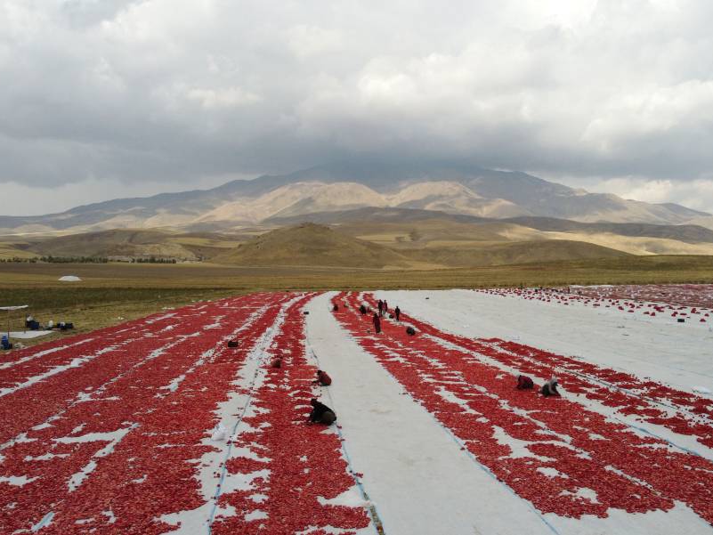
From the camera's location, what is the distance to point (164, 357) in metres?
21.1

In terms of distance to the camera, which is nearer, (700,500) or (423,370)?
(700,500)

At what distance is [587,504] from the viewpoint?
777 centimetres

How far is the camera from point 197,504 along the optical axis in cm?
815

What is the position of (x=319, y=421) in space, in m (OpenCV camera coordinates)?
(-0.81, 3.40, 12.19)

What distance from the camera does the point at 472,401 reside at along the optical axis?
13.9 m

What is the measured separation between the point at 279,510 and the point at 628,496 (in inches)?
203

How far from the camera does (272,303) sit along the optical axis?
4895 cm

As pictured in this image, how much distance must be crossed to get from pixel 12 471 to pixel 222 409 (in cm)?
469

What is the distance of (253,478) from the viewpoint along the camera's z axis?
9.11m

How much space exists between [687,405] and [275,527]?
11048mm

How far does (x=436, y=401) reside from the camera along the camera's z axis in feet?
46.2

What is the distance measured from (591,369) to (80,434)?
14929 mm

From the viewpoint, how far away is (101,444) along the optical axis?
11.0 m

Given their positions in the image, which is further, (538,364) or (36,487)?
(538,364)

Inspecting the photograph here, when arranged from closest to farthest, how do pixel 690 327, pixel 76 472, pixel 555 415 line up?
pixel 76 472
pixel 555 415
pixel 690 327

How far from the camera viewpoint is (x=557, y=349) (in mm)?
22613

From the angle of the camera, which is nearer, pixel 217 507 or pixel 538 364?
pixel 217 507

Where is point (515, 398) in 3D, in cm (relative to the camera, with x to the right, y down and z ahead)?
(417, 342, 1413)

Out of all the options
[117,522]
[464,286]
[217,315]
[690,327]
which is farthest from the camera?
[464,286]

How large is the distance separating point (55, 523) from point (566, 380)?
44.4 feet

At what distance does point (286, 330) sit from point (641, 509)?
23.1m

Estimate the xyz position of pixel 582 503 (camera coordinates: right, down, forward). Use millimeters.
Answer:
(3281, 3426, 7794)
